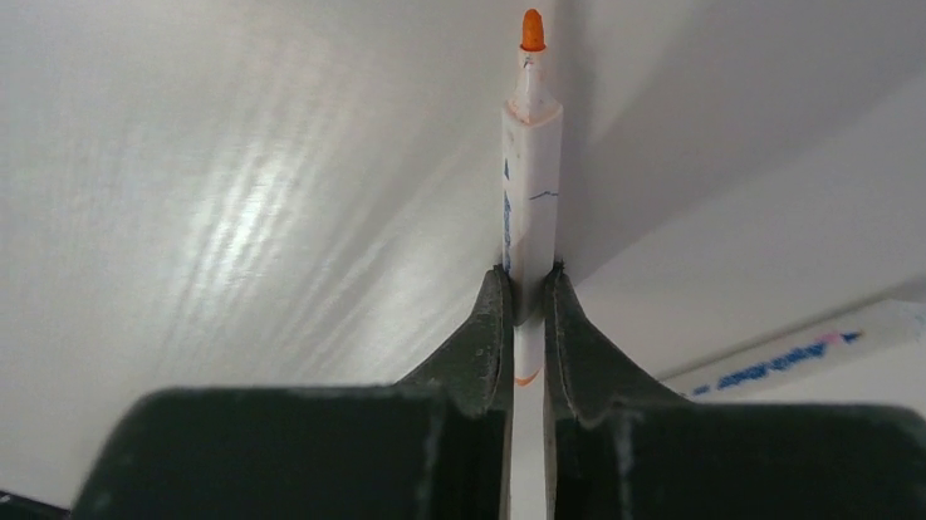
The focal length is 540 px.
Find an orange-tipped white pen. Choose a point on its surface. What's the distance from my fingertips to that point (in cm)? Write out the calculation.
Where the fingertips would meet: at (531, 280), depth ≈ 14.9 cm
Orange-tipped white pen: at (530, 108), depth ≈ 10.8 cm
Forward = object depth − fingertip depth = 10.8 − 14.9 = -4.1 cm
Right of the fingertips ≈ 0.0 cm
Down from the fingertips ≈ -3.9 cm
Straight-line distance = √(forward² + right² + down²) = √((-4.1)² + 0.0² + (-3.9)²) = 5.7 cm
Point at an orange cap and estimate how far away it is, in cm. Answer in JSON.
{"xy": [530, 24], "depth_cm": 10.3}
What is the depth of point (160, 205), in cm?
14.4
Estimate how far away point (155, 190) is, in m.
0.141
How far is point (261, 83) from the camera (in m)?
0.119
